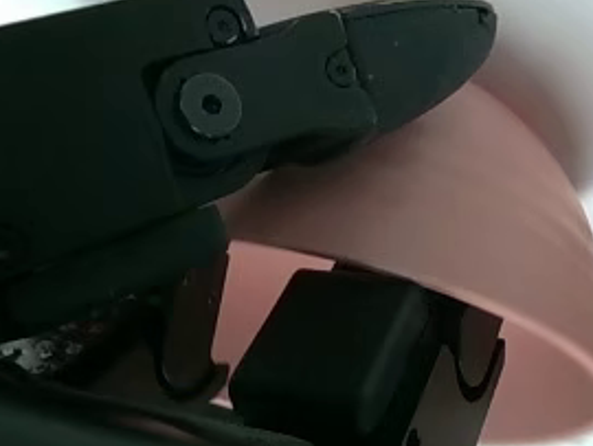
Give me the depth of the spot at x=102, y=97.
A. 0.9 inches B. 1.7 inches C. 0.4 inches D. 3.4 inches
D

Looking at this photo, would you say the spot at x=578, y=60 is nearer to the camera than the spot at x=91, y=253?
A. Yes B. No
B

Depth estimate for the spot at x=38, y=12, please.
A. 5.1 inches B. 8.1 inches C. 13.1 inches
B

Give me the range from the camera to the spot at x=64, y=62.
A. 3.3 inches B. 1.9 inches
A

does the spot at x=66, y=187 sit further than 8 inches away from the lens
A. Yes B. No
B

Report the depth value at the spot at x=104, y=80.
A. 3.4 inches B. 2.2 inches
A

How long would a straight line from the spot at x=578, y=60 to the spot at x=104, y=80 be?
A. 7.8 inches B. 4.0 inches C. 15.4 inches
B

